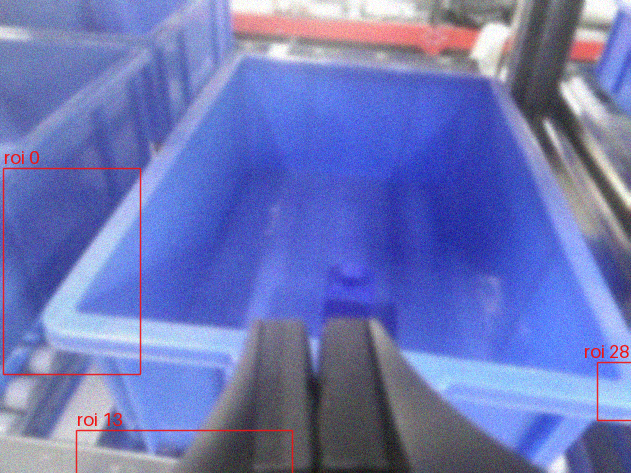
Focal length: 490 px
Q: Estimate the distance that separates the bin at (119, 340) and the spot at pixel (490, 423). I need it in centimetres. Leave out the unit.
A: 23.4
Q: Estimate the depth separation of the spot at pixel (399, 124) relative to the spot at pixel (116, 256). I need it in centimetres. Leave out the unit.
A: 33.2
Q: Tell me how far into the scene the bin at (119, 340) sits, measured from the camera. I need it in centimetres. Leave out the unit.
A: 27.6
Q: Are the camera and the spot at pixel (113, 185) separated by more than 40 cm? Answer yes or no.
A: Yes.
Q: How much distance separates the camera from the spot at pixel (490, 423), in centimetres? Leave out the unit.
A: 31.4
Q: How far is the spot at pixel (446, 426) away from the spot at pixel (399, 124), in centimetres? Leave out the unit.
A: 63.2
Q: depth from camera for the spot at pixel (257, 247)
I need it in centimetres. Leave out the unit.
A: 59.0
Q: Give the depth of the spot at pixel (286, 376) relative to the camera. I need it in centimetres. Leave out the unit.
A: 9.1
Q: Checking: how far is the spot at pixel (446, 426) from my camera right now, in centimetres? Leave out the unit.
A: 7.4
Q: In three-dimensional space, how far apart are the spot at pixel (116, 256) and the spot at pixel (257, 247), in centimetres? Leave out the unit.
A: 25.5
